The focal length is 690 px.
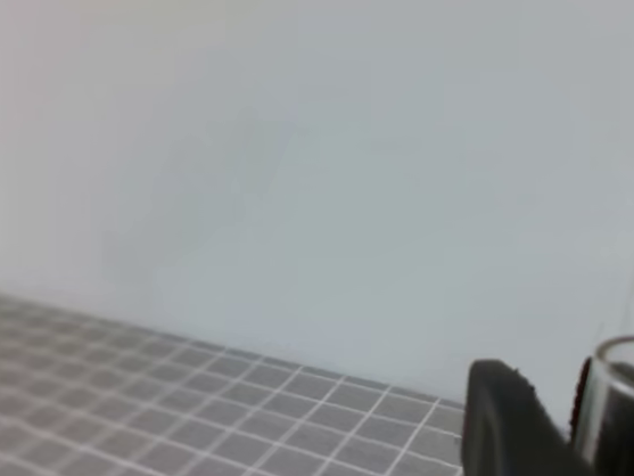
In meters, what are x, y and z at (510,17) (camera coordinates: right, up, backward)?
(0.140, 0.159, -0.519)

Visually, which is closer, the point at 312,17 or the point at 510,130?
the point at 510,130

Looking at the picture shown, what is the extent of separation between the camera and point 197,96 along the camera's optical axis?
26.06 inches

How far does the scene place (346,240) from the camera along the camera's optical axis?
633 millimetres

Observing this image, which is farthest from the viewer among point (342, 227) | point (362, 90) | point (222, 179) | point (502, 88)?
point (222, 179)

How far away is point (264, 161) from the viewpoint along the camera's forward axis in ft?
2.12

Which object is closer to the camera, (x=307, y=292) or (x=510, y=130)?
(x=510, y=130)

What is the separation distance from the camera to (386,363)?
0.65 m

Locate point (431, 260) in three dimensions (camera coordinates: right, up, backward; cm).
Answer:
(9.9, -1.9, -60.1)

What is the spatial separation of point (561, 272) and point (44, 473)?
0.43 meters

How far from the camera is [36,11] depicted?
72.5 cm

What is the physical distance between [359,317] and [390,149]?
0.533ft

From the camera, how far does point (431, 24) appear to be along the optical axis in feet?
1.79

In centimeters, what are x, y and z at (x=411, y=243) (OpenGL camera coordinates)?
(8.2, -0.5, -60.5)

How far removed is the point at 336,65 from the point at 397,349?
25.9cm

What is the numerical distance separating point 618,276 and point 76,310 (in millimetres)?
601

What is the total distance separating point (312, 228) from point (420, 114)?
0.482ft

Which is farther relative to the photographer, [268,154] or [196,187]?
[196,187]

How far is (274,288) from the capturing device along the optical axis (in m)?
0.69

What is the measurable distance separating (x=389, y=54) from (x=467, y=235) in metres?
0.16

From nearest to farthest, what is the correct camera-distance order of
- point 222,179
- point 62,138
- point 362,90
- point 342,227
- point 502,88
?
point 502,88 → point 362,90 → point 342,227 → point 222,179 → point 62,138

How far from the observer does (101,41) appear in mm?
697

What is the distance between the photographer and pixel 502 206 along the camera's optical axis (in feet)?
1.84
